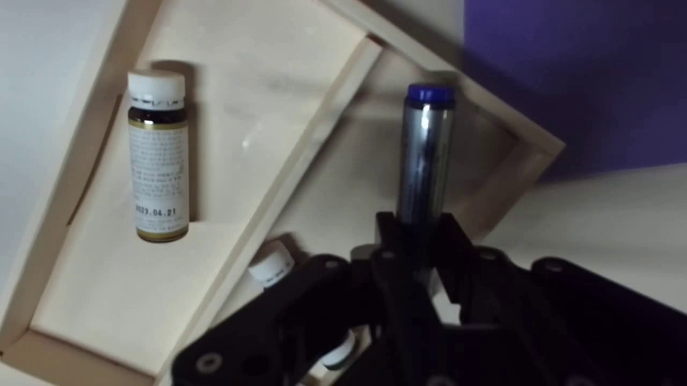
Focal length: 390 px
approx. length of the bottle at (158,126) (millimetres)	79
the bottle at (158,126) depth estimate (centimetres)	16.5
